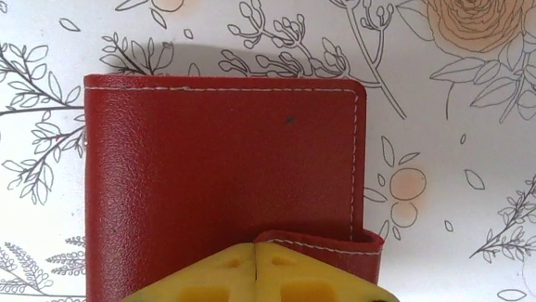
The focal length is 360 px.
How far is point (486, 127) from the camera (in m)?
0.119
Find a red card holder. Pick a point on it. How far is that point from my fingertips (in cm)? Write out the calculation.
Where the fingertips would meet: pixel (254, 260), depth ~ 9.3 cm
Red card holder: pixel (205, 164), depth ~ 9.3 cm
Ahead = object depth - fingertip depth = 9.3 - 9.3 = 0.0 cm
Right of the fingertips ~ -1.3 cm
Down from the fingertips ~ -2.5 cm
Straight-line distance = sqrt(ahead**2 + right**2 + down**2) = sqrt(0.0**2 + (-1.3)**2 + (-2.5)**2) = 2.8 cm
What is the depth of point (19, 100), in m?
0.098
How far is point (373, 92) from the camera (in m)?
0.112
